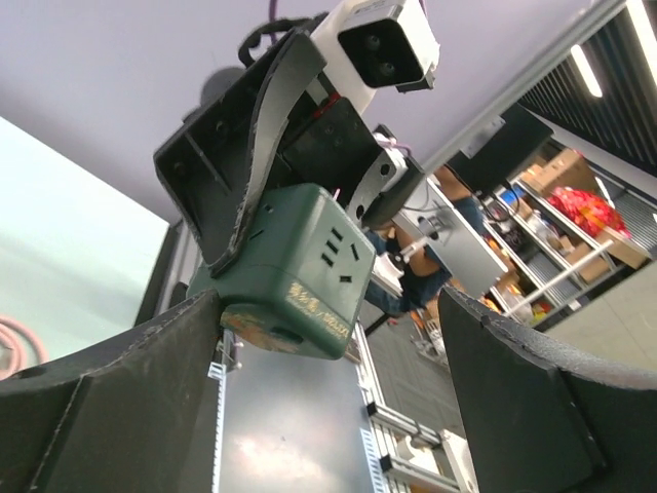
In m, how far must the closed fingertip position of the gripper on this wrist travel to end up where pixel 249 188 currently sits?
0.052

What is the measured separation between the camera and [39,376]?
0.071 meters

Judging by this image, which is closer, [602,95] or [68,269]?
[68,269]

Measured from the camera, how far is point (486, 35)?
0.757 metres

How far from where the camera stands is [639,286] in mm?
3957

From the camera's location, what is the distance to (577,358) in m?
0.081

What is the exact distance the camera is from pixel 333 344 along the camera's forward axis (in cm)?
14.3

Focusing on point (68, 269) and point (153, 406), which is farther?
point (68, 269)

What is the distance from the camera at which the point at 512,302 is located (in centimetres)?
439.2

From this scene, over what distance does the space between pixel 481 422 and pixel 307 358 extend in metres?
0.783

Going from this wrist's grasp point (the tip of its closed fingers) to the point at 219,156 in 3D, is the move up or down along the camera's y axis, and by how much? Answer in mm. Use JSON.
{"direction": "up", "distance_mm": 59}

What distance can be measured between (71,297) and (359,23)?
1.725 ft

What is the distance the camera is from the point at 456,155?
1.003 meters

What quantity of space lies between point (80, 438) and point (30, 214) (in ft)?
2.109

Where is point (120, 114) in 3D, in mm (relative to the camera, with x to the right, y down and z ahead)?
(-390, -242, 736)

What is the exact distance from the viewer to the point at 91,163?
775 mm

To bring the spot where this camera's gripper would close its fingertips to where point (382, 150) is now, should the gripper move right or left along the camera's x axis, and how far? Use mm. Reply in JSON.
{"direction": "right", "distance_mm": 32}

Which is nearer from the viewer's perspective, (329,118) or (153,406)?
(153,406)

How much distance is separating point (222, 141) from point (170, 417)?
0.125 metres

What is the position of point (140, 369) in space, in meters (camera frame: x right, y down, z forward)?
(-0.042, 0.027, 0.088)

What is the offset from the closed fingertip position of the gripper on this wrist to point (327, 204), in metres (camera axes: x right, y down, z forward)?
(0.000, -0.033, 0.000)

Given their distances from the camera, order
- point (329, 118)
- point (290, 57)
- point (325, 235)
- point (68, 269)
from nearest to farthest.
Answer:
point (325, 235), point (290, 57), point (329, 118), point (68, 269)

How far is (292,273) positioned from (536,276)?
489.8 cm

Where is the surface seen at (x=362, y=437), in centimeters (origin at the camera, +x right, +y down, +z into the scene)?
(6.4, 39.2, 81.6)

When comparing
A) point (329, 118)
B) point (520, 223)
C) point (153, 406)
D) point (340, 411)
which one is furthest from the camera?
point (520, 223)

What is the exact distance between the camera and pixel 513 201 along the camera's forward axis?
463.3 cm

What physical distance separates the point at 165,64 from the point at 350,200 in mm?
634
